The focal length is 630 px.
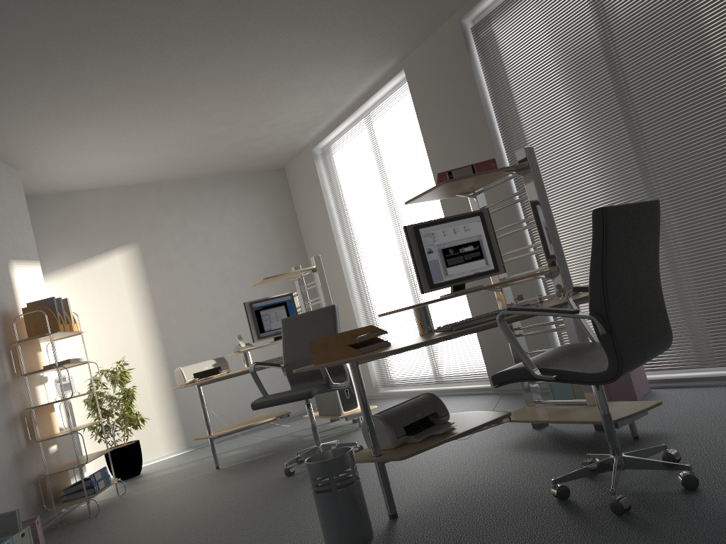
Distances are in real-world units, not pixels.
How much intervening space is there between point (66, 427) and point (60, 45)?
317 centimetres

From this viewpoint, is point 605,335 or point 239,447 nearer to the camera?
point 605,335

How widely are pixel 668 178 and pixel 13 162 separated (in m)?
5.20

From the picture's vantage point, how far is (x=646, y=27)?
367cm

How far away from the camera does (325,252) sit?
744cm

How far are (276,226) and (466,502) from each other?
546cm

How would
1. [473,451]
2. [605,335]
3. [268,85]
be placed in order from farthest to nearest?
[268,85] > [473,451] > [605,335]

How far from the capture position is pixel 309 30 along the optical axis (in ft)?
14.8

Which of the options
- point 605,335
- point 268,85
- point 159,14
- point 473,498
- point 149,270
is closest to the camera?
point 605,335

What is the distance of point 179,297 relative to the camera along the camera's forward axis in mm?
7012

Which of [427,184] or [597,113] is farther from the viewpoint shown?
[427,184]

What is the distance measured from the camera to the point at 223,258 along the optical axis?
289 inches

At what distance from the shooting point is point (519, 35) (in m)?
4.48

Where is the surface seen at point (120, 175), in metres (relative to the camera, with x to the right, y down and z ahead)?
(-2.54, -1.01, 6.59)

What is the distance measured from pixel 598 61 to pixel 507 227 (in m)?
1.29

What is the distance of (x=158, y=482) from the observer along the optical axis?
17.4ft

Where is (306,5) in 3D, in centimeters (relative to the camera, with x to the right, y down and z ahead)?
(-37, -177, 417)

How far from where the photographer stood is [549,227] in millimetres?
3372

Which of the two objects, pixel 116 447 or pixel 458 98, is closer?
pixel 458 98

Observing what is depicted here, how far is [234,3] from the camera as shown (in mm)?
3926

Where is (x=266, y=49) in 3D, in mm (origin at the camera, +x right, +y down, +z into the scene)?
(-709, -1645, 4639)

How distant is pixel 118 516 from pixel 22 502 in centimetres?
71

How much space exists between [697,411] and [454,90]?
9.86 feet
